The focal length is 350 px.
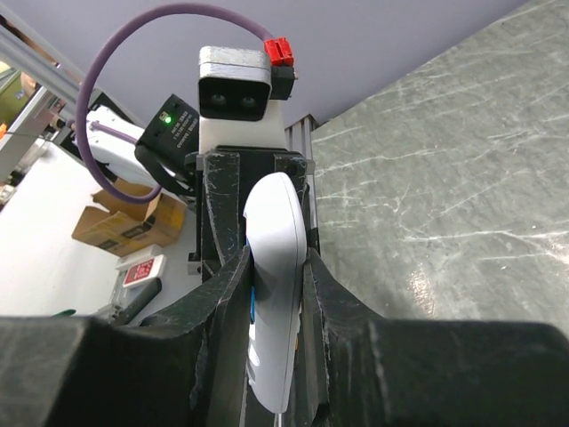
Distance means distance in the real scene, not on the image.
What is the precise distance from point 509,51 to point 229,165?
0.470 metres

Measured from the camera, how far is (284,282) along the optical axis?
0.135m

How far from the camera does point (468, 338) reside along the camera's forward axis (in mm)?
32

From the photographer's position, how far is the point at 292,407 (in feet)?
1.289

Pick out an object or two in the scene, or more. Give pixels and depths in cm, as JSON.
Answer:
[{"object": "remote", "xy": [276, 303], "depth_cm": 14.1}]

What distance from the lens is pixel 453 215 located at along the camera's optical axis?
398 millimetres

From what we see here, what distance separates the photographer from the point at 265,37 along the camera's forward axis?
0.753 ft

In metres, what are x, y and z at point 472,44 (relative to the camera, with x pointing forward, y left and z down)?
(0.528, -0.277, -0.255)

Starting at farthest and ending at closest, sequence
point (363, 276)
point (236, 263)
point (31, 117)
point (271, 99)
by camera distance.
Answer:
point (31, 117) > point (363, 276) > point (271, 99) > point (236, 263)

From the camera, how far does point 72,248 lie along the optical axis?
179.4 centimetres

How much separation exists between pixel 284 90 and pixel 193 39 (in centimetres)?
45.0

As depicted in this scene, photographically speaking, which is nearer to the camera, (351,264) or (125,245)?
(351,264)

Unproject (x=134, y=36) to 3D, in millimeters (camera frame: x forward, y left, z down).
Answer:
(574, 259, -291)

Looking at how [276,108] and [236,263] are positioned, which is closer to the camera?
[236,263]

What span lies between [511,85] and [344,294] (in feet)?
1.568

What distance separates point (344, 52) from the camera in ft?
1.981

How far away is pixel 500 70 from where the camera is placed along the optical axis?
467 mm

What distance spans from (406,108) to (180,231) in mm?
528
